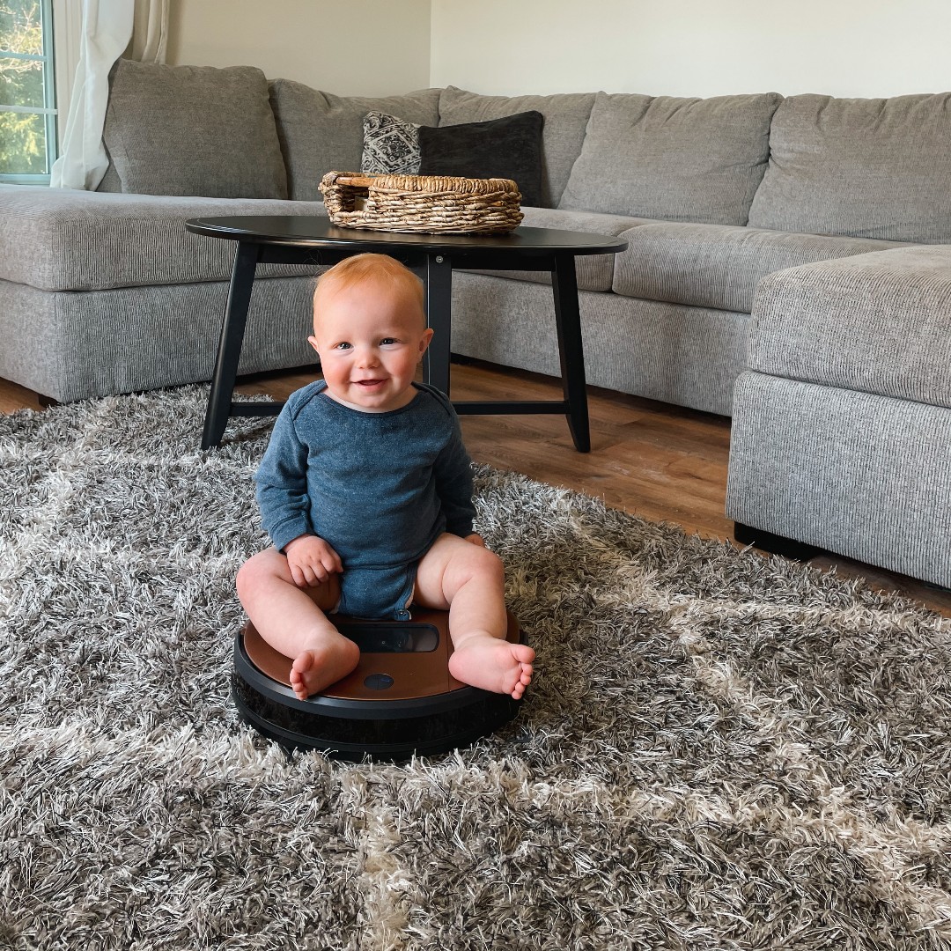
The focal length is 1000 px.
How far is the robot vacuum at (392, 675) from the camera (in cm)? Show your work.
Edges: (250, 723), (519, 701)
True span: about 27.9 cm
Span in the image = sqrt((519 - 250)^2 + (723 - 701)^2) = 270 px
Depth = focal length * true span / span in the image = 1000 * 27.9 / 270 = 103.3 cm
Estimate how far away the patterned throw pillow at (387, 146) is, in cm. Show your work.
Edges: (389, 114), (389, 174)
True span: about 20.6 cm
Span in the image = 174 - 114 = 60 px
Depth = focal length * true span / span in the image = 1000 * 20.6 / 60 = 343.3 cm
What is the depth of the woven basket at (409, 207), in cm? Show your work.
Edges: (323, 200), (521, 208)
True span: about 37.9 cm
Span in the image = sqrt((521 - 323)^2 + (208 - 200)^2) = 198 px
Depth = focal length * true span / span in the image = 1000 * 37.9 / 198 = 191.4 cm
